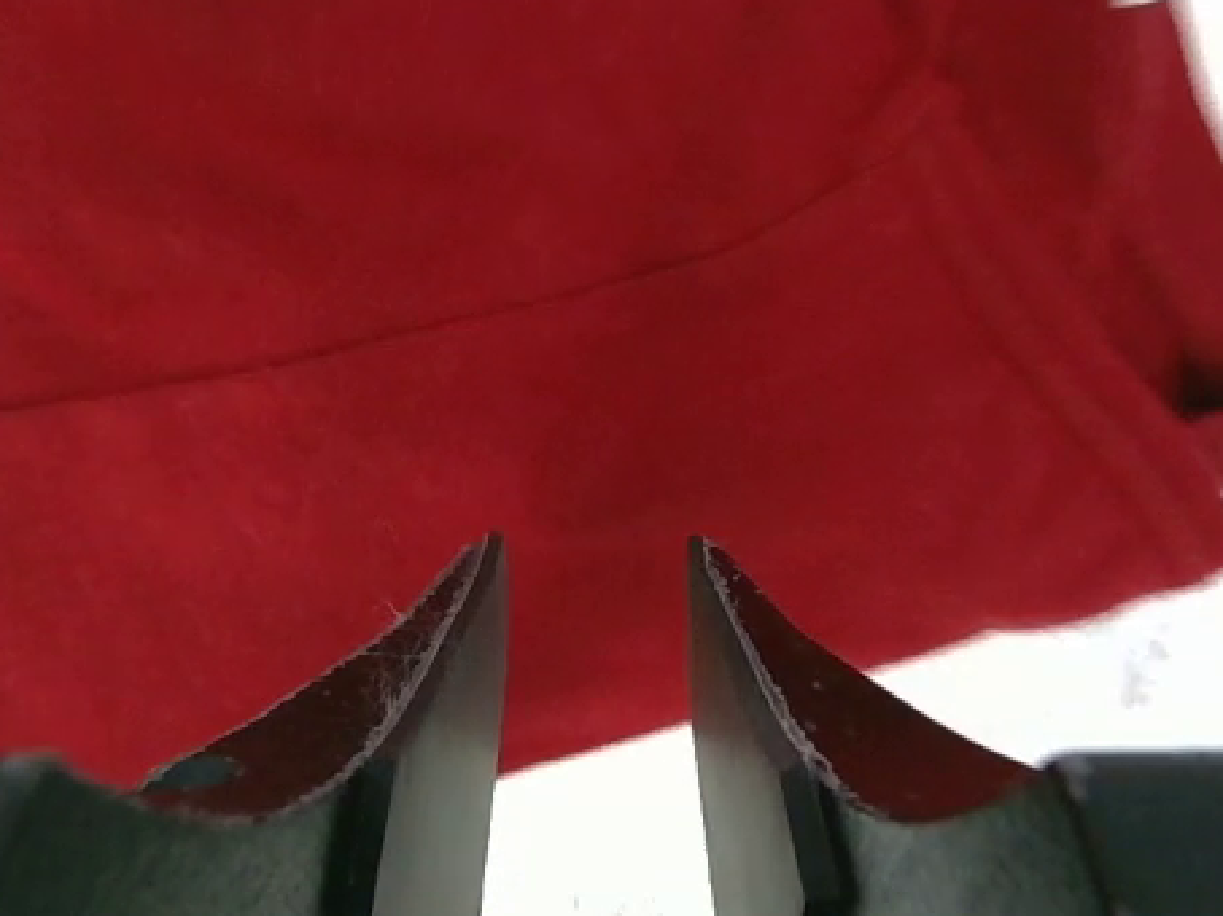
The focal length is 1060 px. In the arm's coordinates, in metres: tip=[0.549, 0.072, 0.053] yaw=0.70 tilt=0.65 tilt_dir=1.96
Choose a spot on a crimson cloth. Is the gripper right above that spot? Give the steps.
Crimson cloth: at (297, 181)
Going straight down, the gripper lands at: (560, 511)
Error right in the image ≈ -0.038 m
Error up in the image ≈ 0.053 m
Image right, in the arm's axes = (cos(yaw), sin(yaw)) = (cos(0.70), sin(0.70)) = (0.765, 0.644)
Image up, in the arm's axes = (-sin(yaw), cos(yaw)) = (-0.644, 0.765)
Move = error right × image right + error up × image up = -0.038 × (0.765, 0.644) + 0.053 × (-0.644, 0.765) = (-0.063, 0.016) m
Goal = tip + move = (0.549, 0.072) + (-0.063, 0.016) = (0.486, 0.088) m
Length of the move = √((-0.063)² + 0.016²) = 0.065 m
Lined up (within 0.02 m)? 0.065 ≥ 0.02, so no
